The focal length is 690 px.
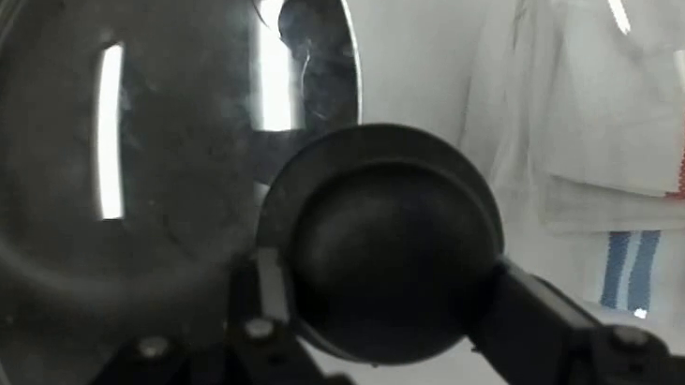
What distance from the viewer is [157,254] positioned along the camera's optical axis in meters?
0.21

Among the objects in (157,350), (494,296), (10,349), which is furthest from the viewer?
(10,349)

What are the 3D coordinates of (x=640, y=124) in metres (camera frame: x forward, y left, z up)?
(0.349, -0.140, 0.032)

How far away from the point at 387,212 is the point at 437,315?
26mm

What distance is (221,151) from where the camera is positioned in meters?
0.22

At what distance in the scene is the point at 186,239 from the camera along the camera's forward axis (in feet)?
0.70

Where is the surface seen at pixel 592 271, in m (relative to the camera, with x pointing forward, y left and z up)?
(0.369, -0.126, -0.041)

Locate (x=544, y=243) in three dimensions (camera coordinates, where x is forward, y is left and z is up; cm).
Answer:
(36.7, -10.2, -2.6)

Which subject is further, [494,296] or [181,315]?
[181,315]

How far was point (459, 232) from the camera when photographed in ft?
0.52

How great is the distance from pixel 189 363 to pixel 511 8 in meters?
0.29

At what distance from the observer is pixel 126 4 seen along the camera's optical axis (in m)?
0.21

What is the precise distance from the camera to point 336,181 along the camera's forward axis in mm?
163

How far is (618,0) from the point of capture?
1.125 ft

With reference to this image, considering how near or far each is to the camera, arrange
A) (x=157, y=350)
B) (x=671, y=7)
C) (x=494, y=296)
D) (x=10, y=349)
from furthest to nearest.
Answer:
(x=671, y=7) → (x=10, y=349) → (x=494, y=296) → (x=157, y=350)

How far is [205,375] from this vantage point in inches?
4.59

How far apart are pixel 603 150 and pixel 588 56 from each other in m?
0.04

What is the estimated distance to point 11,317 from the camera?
0.20 meters

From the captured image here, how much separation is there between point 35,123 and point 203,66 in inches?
2.20

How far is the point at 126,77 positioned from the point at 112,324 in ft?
0.26

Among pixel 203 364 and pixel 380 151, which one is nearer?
pixel 203 364

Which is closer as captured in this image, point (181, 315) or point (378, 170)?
point (378, 170)

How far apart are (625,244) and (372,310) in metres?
0.25
